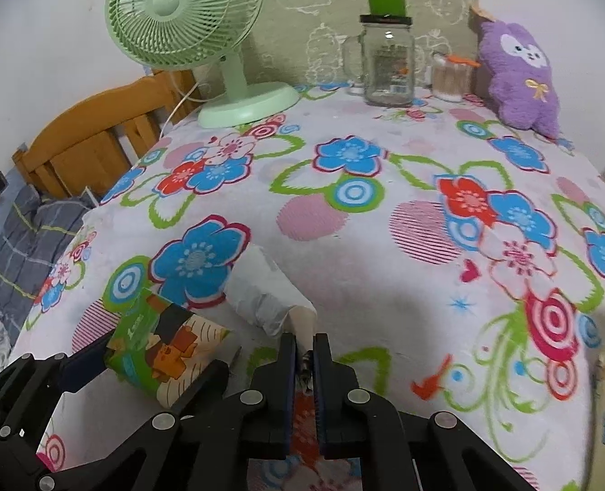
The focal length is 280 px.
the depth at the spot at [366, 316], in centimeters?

Approximately 15cm.

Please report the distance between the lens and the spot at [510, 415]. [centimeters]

I'd say 9cm.

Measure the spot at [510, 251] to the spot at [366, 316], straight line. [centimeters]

Roughly 12cm.

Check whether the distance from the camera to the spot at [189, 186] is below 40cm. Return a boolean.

True

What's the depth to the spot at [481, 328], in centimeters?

Roughly 13cm from the viewpoint.

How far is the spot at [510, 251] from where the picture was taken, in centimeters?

Roughly 16cm from the viewpoint.

